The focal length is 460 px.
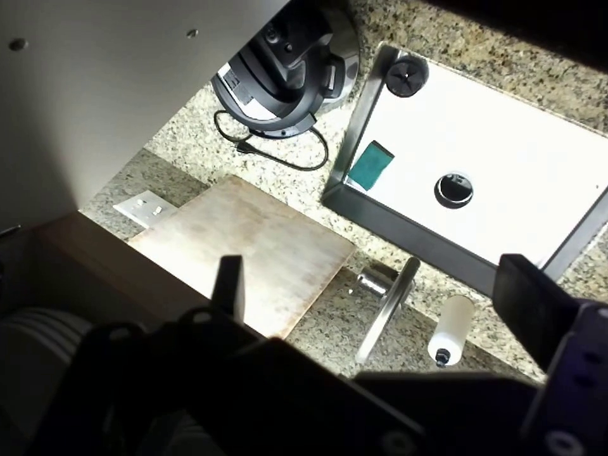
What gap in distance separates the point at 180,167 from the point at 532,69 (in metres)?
0.896

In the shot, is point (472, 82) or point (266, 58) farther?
point (472, 82)

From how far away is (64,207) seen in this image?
21.22 inches

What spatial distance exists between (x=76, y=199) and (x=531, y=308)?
0.525 meters

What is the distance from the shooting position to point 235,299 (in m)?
0.126

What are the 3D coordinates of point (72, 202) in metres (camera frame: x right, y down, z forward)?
(-0.274, -0.030, 0.540)

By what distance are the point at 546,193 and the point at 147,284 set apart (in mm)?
902

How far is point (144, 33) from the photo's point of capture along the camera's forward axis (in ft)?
0.936

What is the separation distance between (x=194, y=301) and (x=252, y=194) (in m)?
0.693

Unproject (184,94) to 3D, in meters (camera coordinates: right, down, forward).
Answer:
(-0.113, -0.126, 0.436)

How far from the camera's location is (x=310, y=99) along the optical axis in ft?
2.635

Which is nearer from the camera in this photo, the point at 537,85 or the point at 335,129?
the point at 537,85

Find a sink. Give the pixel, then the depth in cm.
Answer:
(410, 237), 116.7 cm

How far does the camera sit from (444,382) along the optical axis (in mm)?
98

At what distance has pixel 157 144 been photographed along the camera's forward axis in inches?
51.76

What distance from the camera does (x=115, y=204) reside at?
3.601ft

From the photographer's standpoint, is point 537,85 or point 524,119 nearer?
point 537,85

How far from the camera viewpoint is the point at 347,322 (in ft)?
3.315
